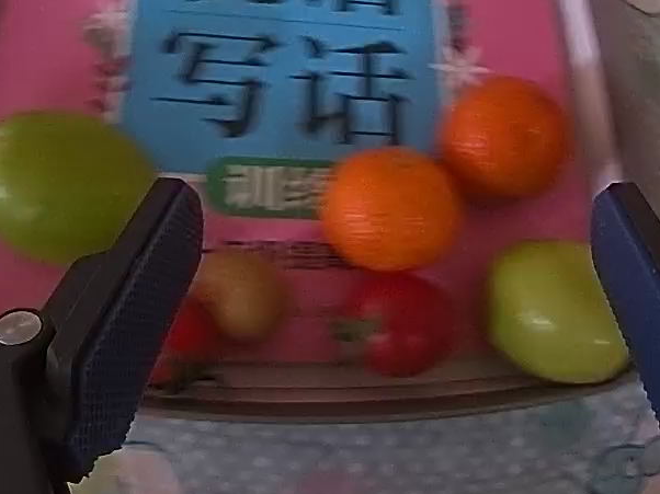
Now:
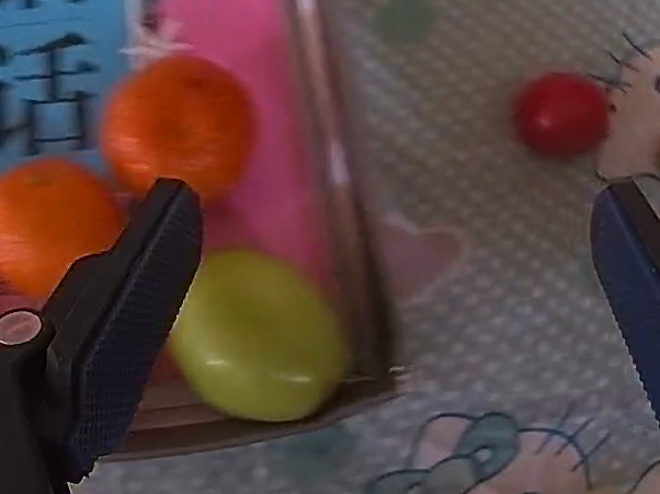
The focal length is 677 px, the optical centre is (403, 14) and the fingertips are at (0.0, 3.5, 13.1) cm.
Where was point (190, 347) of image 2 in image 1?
[514, 314]
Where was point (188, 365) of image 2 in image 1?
[502, 331]
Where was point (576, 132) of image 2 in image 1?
out of view
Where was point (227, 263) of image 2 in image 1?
[561, 247]
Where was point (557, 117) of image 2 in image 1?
out of view
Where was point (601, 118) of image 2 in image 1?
out of view
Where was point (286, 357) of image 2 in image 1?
[601, 324]
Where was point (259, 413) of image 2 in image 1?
[565, 374]
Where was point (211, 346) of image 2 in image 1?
[540, 311]
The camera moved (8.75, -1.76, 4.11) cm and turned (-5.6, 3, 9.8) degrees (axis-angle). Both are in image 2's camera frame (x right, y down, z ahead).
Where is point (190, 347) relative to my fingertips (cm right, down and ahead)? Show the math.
Same point in image 1: (514, 314)
Lens distortion: too large to triangulate
Depth ≈ 13.7 cm
Right of the camera ≈ -4.9 cm
Down from the camera ≈ 7.7 cm
Offset = (right, down, depth) - fingertips = (-4.9, 7.7, 13.7) - (0.0, 3.5, 13.1) = (-4.9, 4.2, 0.6) cm
Would the fingertips close on that exact spot? no
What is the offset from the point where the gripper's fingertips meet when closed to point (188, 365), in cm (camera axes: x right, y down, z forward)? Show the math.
Same point in image 1: (502, 331)
Lens distortion: too large to triangulate
Depth ≈ 13.8 cm
Right of the camera ≈ -5.1 cm
Down from the camera ≈ 8.2 cm
Offset = (right, down, depth) - fingertips = (-5.1, 8.2, 13.8) - (0.0, 3.5, 13.1) = (-5.1, 4.7, 0.7) cm
Would the fingertips close on that exact spot? no
